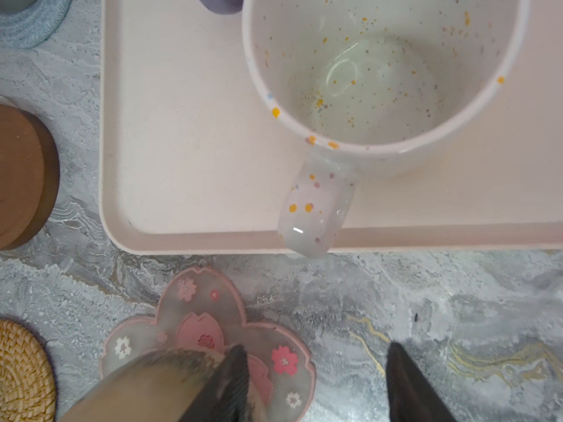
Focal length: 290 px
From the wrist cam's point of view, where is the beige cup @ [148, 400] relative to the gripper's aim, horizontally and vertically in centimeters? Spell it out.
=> left seven centimetres, down four centimetres
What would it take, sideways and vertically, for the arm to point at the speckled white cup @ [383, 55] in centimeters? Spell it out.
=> right four centimetres, up eight centimetres
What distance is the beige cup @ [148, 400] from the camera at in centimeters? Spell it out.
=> twelve centimetres
